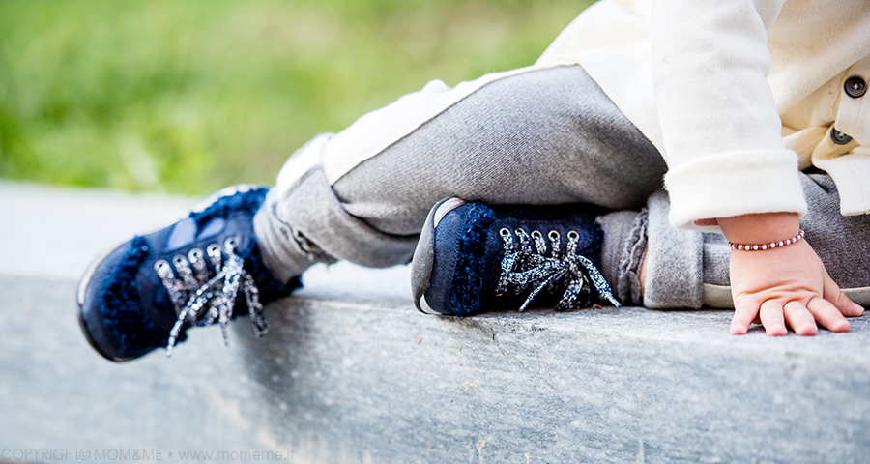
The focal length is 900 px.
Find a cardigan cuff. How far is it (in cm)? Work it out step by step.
Position in the image: (734, 187)
Endpoints: (670, 196), (798, 178)
Span in pixels = √((798 − 670)² + (196 − 178)²) = 129 px
Real span ≈ 6.9 cm
Depth = focal length × real span / span in pixels = 900 × 6.9 / 129 = 48.1 cm
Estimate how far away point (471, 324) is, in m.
0.562
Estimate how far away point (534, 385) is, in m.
0.532
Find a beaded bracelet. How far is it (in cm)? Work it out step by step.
Position in the image: (767, 245)
Endpoints: (731, 248), (802, 238)
Span in pixels = √((802 − 731)² + (248 − 238)²) = 72 px
Real span ≈ 3.9 cm
Depth = focal length × real span / span in pixels = 900 × 3.9 / 72 = 48.8 cm
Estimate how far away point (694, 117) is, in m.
0.493
